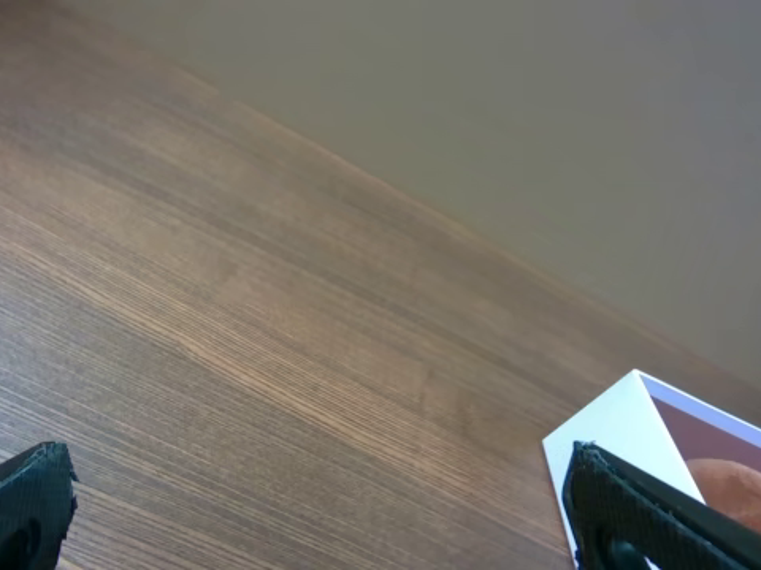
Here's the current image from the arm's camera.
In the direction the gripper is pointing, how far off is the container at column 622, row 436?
0.174 m

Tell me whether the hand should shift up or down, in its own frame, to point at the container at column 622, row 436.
down

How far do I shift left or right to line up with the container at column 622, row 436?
right 0.188 m

